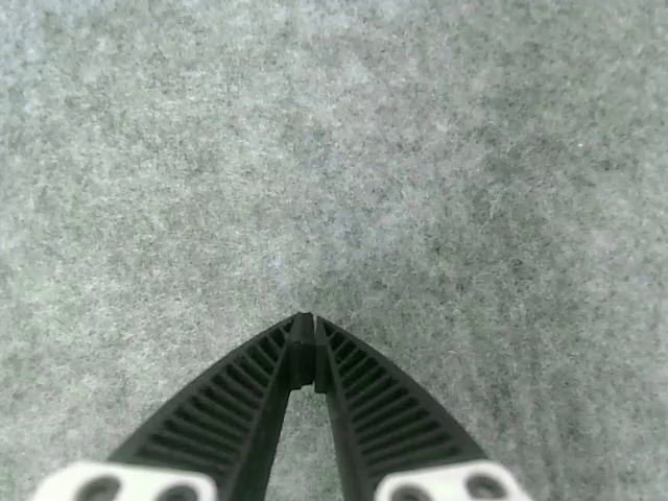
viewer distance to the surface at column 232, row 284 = 13.5 cm
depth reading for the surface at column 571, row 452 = 12.6 cm
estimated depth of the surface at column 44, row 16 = 14.8 cm
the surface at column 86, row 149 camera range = 14.3 cm
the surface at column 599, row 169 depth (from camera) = 13.4 cm
